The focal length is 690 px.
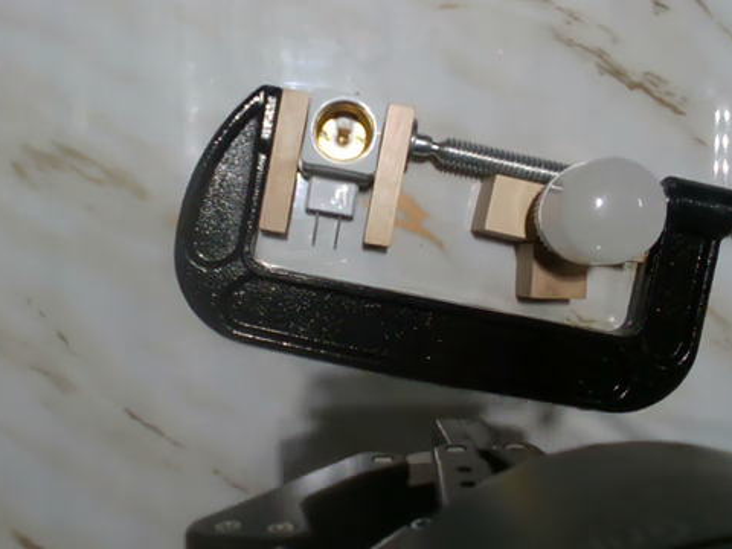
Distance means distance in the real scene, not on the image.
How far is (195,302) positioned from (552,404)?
0.211 m

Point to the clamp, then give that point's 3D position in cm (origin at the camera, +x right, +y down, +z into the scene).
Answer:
(424, 339), at (3.3, 3.6, 38.4)

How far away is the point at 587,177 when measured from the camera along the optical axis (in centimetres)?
31.7

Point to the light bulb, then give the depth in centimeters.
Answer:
(603, 211), 31.4 centimeters

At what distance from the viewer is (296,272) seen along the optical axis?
38.8 centimetres

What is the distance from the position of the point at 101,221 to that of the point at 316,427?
166mm

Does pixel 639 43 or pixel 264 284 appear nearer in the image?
pixel 264 284

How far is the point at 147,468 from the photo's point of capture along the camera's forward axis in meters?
0.384

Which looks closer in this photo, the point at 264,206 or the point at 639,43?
the point at 264,206

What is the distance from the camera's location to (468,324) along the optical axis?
1.263ft

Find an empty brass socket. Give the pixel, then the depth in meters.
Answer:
(340,130), 0.364 meters

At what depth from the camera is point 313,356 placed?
38.1cm

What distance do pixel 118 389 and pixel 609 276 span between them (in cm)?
28.6

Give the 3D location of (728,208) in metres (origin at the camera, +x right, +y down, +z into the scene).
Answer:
(0.196, -0.036, 0.384)

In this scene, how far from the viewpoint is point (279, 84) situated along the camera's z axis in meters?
0.384

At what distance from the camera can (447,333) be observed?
38.5cm

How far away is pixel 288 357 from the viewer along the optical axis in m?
0.389

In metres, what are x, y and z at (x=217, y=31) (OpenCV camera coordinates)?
(-0.082, -0.135, 0.381)

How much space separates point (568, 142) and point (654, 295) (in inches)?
3.87
